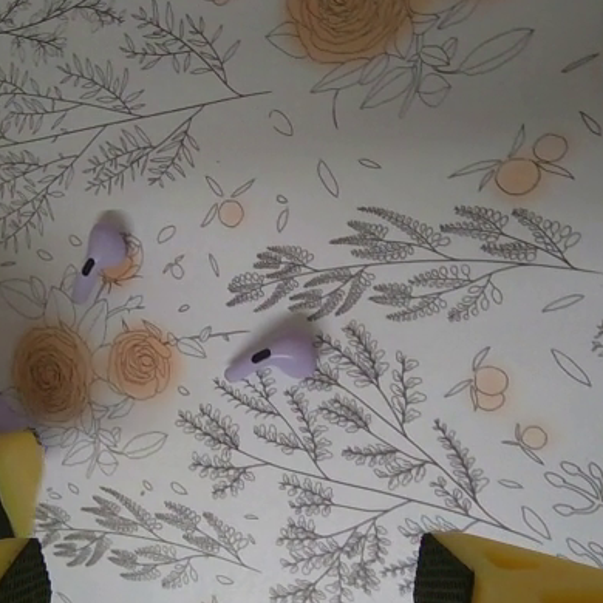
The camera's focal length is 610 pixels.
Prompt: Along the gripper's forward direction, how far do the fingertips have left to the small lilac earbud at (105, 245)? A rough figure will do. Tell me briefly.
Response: 0.14 m more.

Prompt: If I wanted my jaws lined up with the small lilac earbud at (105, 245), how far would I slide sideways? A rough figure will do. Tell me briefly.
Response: 0.04 m left, approximately.

